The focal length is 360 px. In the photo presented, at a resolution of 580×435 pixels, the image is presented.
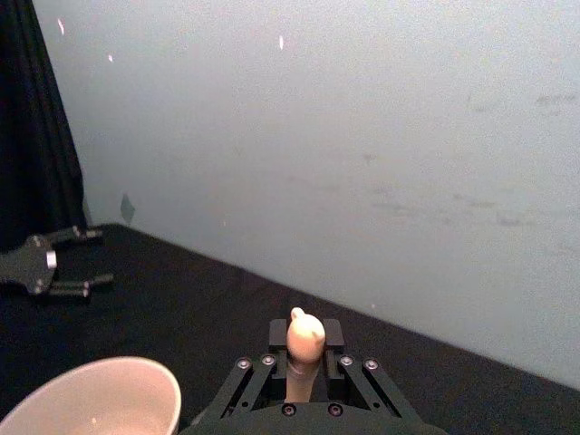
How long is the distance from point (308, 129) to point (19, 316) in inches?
19.72

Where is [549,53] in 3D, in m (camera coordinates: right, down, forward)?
(0.229, -0.143, 0.309)

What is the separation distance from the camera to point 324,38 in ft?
1.406

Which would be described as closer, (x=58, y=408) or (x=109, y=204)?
(x=58, y=408)

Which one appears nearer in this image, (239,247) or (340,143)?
(340,143)

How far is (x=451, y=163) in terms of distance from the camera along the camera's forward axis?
38.3 centimetres

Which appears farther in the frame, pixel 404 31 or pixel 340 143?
pixel 340 143

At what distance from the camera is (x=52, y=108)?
861 mm

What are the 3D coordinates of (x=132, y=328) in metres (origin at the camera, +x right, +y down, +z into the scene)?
(-0.211, 0.151, 0.482)

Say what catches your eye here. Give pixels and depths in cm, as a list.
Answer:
- beige handle (305, 352): 14.5 cm

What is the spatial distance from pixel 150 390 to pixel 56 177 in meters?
0.792

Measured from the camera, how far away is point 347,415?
9.7 centimetres

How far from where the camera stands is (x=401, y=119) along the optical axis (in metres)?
0.402

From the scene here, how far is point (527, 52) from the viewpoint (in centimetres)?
31.8

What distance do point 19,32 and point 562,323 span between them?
1127 millimetres

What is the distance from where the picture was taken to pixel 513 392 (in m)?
0.356

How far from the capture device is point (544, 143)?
1.079ft

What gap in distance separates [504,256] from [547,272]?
40 mm
